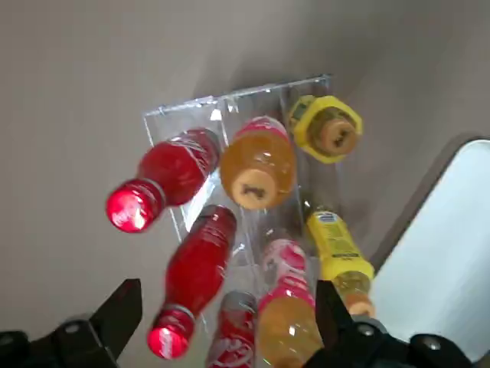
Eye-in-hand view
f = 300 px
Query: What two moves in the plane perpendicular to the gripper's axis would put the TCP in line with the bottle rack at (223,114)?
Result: 3.3 cm to the left, then 12.6 cm up
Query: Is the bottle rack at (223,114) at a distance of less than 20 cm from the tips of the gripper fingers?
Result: No
